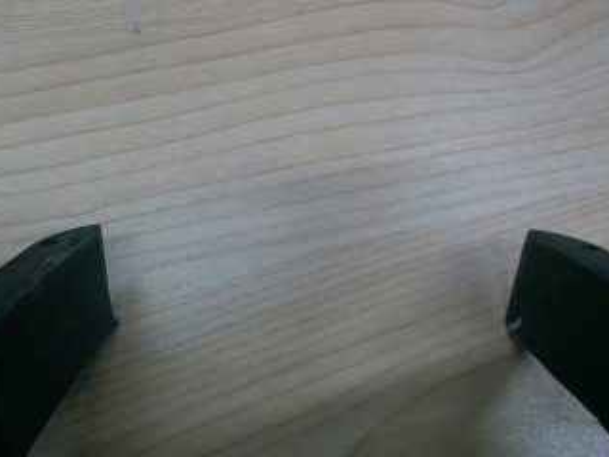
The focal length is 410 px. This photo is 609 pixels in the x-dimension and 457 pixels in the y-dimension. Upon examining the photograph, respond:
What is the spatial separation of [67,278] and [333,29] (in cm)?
11.4

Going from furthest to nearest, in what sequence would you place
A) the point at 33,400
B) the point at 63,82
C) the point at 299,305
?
the point at 63,82, the point at 299,305, the point at 33,400

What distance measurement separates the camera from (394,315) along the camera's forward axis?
9.9cm

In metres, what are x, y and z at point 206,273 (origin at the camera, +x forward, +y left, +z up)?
(0.099, 0.024, -0.011)

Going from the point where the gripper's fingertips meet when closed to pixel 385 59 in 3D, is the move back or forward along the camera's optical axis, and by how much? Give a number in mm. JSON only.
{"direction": "forward", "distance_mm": 19}

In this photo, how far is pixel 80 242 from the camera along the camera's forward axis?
0.072 m

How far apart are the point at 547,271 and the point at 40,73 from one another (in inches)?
5.67

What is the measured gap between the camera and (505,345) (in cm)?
9.8

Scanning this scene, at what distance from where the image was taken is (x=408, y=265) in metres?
0.104

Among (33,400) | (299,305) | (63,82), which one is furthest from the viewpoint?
(63,82)

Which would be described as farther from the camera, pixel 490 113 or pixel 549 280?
pixel 490 113

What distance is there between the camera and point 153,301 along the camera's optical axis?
0.095 metres

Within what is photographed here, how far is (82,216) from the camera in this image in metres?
0.102

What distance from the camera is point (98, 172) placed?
10.8 centimetres

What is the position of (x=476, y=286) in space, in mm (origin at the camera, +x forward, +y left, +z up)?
(104, -41, -14)

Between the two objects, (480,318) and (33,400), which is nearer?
(33,400)

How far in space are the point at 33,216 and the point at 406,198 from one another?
0.098m

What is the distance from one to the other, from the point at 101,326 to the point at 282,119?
74mm

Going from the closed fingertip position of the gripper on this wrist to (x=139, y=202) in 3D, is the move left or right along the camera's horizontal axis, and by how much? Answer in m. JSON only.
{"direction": "left", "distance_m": 0.043}

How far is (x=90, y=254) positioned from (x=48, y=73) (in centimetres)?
8.1

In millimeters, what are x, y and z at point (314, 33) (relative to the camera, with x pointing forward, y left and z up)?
(136, -3, 64)

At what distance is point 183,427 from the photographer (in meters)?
0.085

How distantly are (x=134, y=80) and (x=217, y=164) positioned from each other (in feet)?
0.134

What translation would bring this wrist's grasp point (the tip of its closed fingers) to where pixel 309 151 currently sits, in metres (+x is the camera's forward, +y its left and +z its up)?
(0.002, -0.001, 0.029)

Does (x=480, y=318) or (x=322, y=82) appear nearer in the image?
(x=480, y=318)

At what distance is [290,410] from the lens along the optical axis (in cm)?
8.8

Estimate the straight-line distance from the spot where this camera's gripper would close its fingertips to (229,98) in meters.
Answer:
0.052
